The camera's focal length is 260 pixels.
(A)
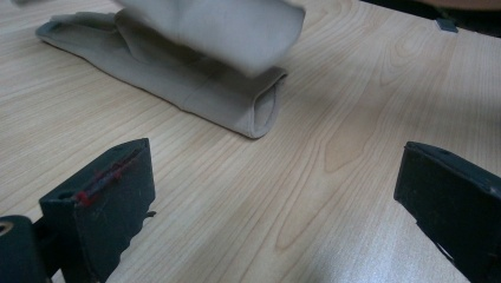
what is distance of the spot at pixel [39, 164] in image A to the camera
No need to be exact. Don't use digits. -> fourteen centimetres
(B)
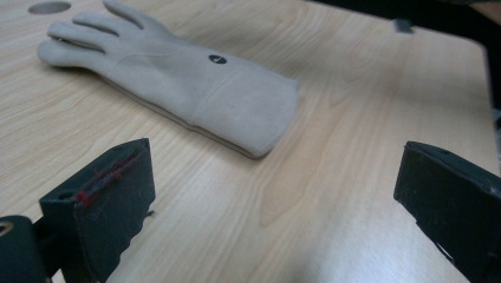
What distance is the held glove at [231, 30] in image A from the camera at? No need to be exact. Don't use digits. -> sixteen centimetres
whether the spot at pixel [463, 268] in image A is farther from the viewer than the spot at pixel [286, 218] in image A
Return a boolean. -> false
